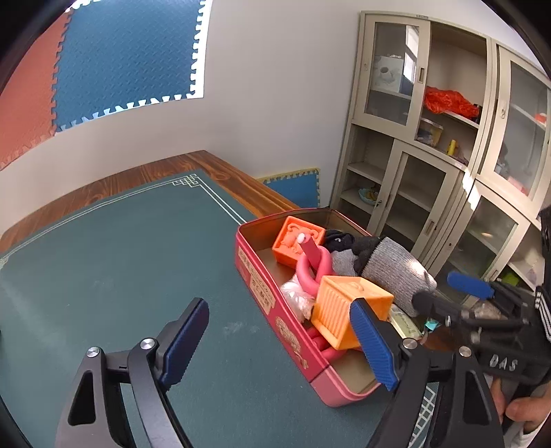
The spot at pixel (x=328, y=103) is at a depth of 1035 mm.
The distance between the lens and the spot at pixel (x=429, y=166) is 1167 mm.
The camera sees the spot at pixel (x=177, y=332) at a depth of 77 mm.
